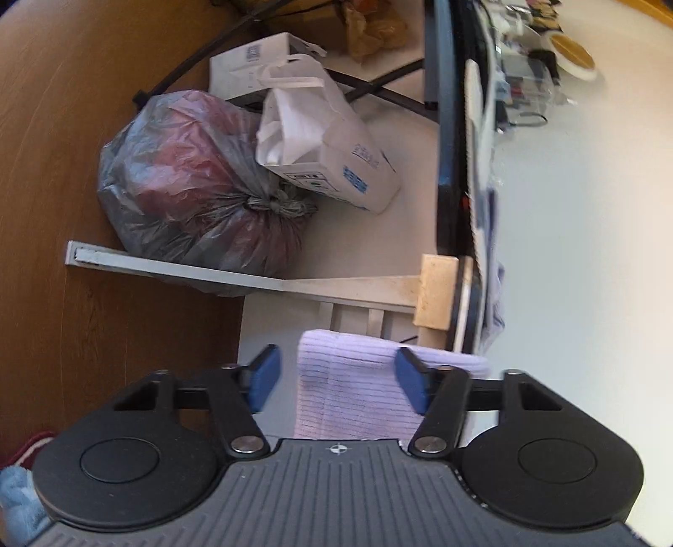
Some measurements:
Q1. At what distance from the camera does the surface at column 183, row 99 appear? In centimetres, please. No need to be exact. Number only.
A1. 52

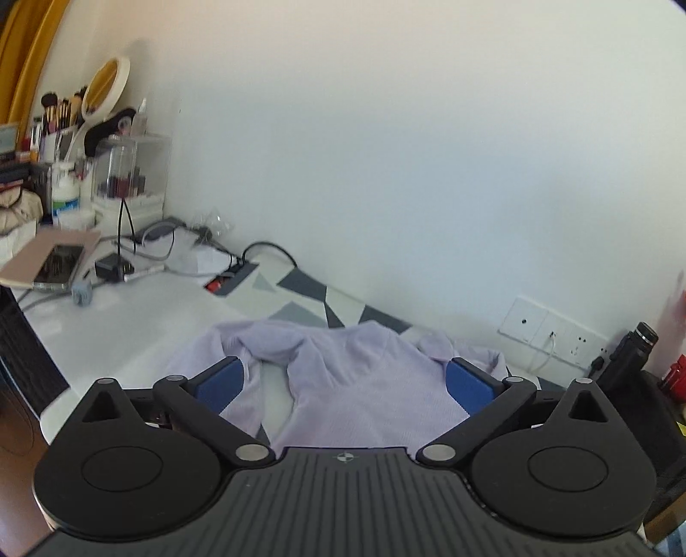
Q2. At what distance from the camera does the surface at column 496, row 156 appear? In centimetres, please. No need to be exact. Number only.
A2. 51

